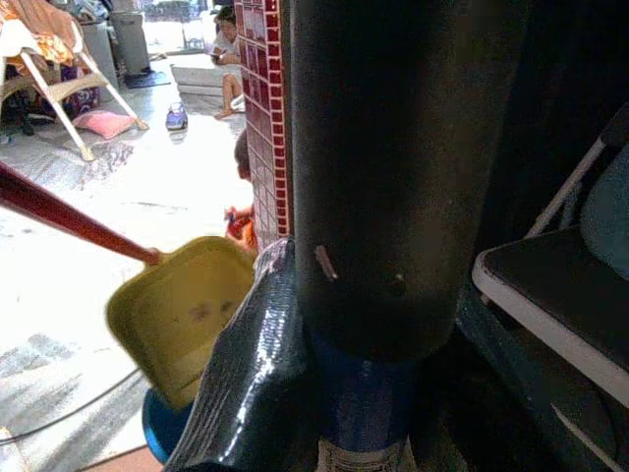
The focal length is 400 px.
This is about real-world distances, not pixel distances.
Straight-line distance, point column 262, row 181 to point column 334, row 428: 74.9 centimetres.
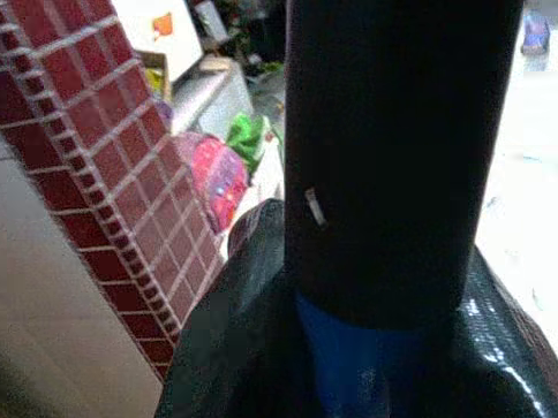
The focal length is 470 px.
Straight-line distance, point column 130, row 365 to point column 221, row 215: 31.7 centimetres.
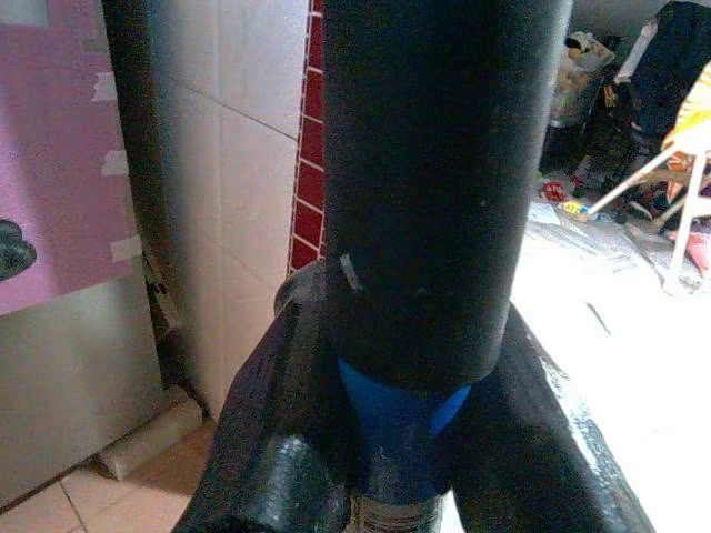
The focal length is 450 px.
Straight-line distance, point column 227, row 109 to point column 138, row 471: 75.7 centimetres.
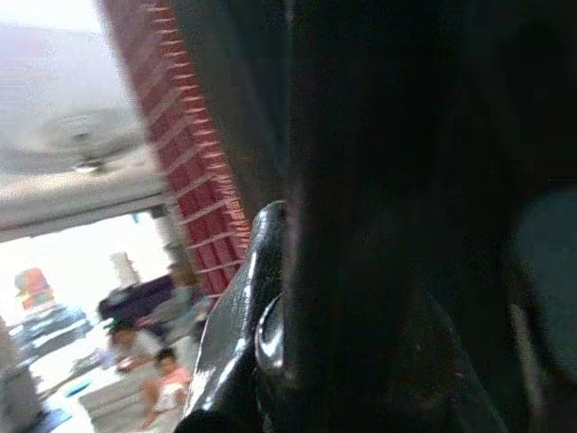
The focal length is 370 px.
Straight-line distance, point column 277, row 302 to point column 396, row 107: 3.5 centimetres.
